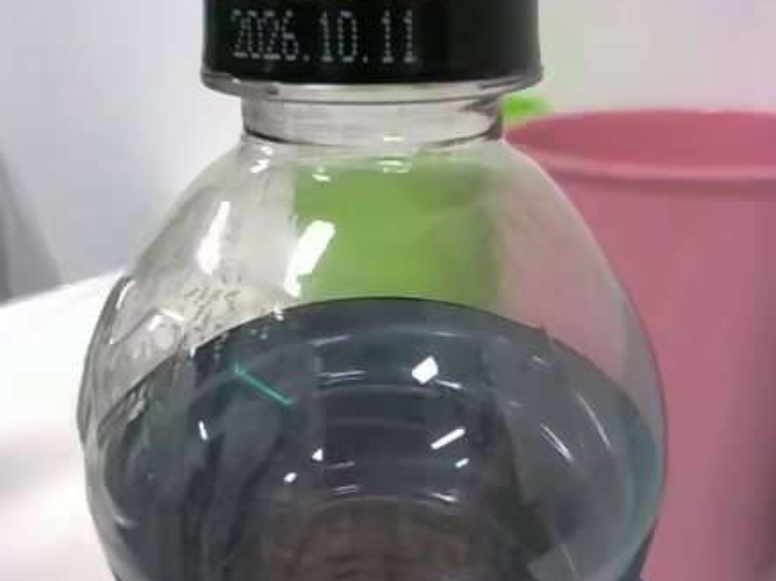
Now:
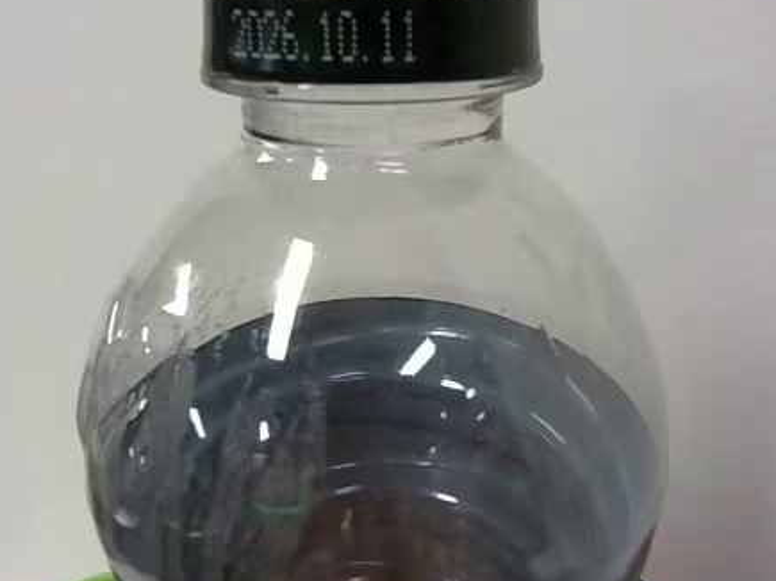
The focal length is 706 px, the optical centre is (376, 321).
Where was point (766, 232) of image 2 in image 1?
out of view
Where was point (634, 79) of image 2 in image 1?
out of view
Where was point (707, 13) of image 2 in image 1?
out of view
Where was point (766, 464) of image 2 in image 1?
out of view
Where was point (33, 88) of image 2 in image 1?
out of view
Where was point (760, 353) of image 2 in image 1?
out of view
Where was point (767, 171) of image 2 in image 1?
out of view
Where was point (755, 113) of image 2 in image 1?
out of view
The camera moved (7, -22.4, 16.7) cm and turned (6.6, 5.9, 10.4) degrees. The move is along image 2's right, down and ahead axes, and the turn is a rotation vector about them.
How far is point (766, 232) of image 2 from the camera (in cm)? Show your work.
Same point in image 1: out of view, so can't triangulate
Depth by eye ≈ 31.1 cm
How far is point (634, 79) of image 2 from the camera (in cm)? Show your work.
Same point in image 1: out of view, so can't triangulate
Depth by eye ≈ 29.9 cm
